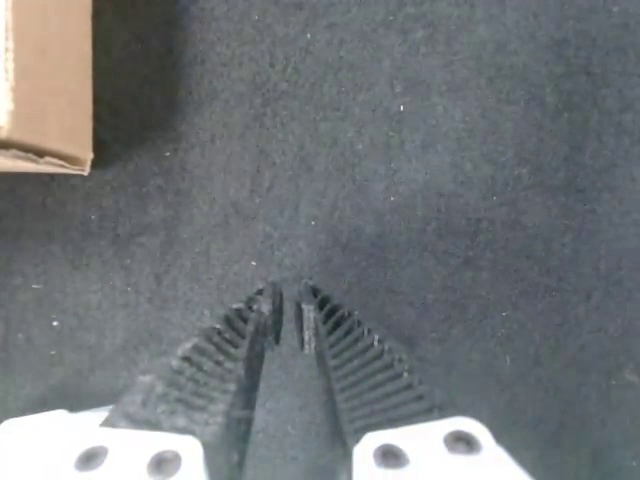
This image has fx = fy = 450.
How far into the scene is pixel 298,434, counting from the camera?
(a) 15.5 centimeters
(b) 23.1 centimeters
(c) 34.5 centimeters
(d) 51.4 centimeters

a

Quick one: pixel 135,363 or pixel 257,349, which is farther out from the camera?
(a) pixel 135,363
(b) pixel 257,349

a

Any idea how far pixel 108,87 is from pixel 58,178?
(a) 1.7 centimeters
(b) 3.5 centimeters
(c) 0.8 centimeters
(d) 7.1 centimeters

b

How far away does pixel 108,87 sit from the point where this was shot?
(a) 15.3 centimeters
(b) 7.8 centimeters

a

